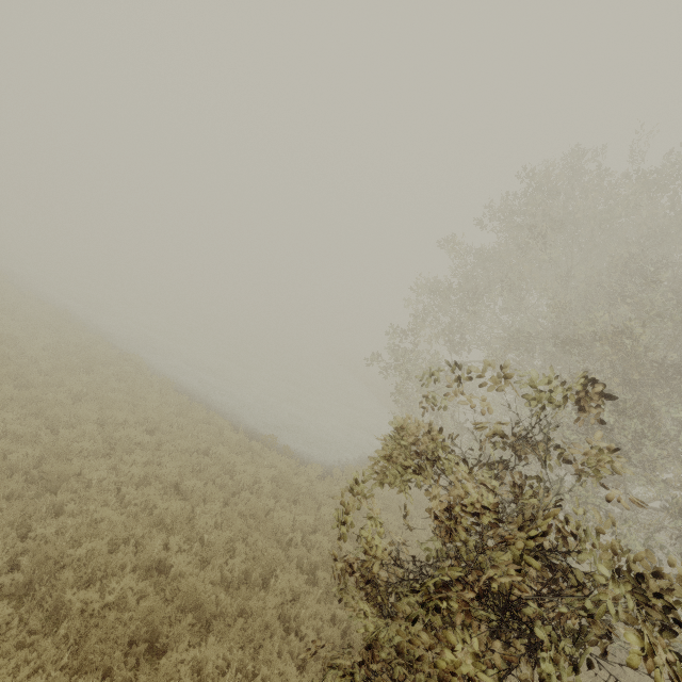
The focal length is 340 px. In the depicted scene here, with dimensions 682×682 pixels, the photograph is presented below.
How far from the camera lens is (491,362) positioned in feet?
10.2

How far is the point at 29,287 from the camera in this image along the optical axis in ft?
70.5

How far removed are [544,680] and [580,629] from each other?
0.49 meters

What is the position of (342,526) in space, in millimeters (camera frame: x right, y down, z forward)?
(18, 2067, 3791)

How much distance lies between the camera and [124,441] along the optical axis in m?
9.65

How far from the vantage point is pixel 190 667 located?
16.7 feet

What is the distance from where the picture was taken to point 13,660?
3.97m

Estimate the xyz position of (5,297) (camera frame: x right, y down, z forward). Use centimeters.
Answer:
(-1547, -199, 1574)

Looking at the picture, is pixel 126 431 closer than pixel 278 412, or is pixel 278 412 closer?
pixel 126 431

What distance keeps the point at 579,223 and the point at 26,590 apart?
64.4ft

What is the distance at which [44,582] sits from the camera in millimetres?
4965

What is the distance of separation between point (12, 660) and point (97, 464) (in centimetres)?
462

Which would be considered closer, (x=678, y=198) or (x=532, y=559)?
(x=532, y=559)

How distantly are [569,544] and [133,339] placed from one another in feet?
74.2

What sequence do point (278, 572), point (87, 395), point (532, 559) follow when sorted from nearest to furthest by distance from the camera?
1. point (532, 559)
2. point (278, 572)
3. point (87, 395)

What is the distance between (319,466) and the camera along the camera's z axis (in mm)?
12602

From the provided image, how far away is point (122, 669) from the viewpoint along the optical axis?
15.5ft

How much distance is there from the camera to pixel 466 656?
2344 millimetres

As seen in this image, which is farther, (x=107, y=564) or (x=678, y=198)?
(x=678, y=198)

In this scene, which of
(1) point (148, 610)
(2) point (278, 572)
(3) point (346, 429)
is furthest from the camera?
(3) point (346, 429)
